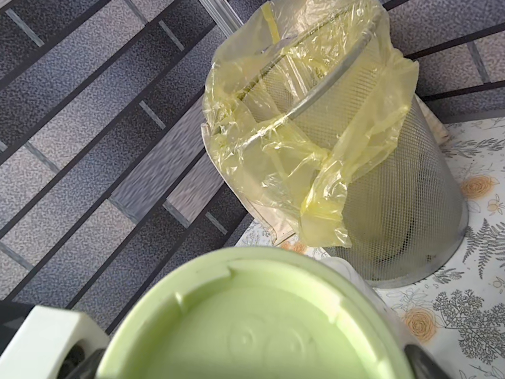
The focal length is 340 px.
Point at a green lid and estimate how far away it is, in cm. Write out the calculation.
Pixel: (255, 373)
Edges: (102, 360), (406, 360)
Apparent size = 406 - 102 = 304 px
True size ≈ 7.5 cm
Distance from the camera = focal length * true size / apparent size = 340 * 7.5 / 304 = 8.4 cm
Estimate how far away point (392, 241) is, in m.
0.403
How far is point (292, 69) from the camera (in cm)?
48.9
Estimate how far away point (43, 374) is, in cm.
10.4
